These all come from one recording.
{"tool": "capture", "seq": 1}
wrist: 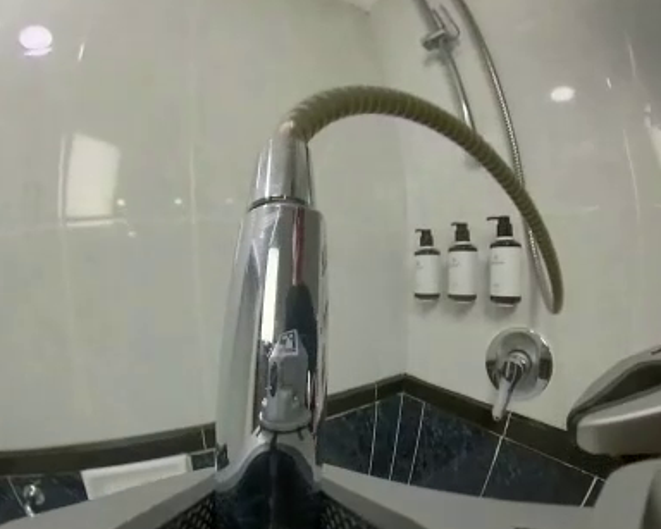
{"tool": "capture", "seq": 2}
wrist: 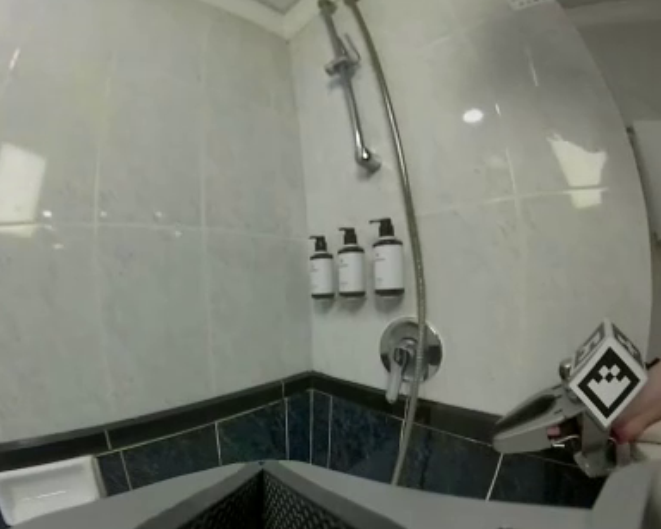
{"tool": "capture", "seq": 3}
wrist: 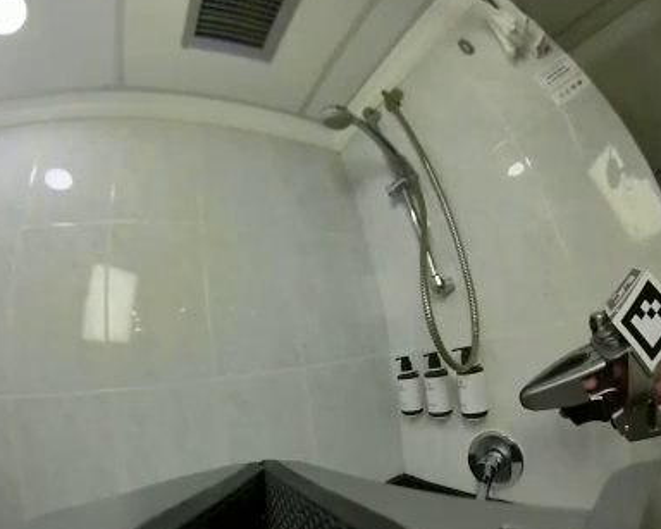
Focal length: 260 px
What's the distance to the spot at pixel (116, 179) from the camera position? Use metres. 0.545
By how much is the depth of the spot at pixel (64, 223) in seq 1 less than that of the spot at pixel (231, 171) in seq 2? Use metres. 0.329
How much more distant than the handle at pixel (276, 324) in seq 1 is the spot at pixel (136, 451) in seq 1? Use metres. 0.240
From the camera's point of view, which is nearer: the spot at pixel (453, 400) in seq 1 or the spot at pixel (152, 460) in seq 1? spot at pixel (152, 460) in seq 1
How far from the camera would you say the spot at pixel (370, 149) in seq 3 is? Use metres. 0.960
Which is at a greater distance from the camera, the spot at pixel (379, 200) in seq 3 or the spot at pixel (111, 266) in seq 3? spot at pixel (379, 200) in seq 3
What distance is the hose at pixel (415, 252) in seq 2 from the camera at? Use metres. 0.584
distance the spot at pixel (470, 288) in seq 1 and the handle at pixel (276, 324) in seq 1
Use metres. 0.577
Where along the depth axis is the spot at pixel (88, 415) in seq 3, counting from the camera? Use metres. 0.312
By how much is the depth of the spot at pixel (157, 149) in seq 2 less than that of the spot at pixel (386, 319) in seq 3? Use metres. 0.376
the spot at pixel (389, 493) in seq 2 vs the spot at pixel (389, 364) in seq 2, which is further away spot at pixel (389, 364) in seq 2
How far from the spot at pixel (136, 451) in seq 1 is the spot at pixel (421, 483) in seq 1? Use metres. 0.796
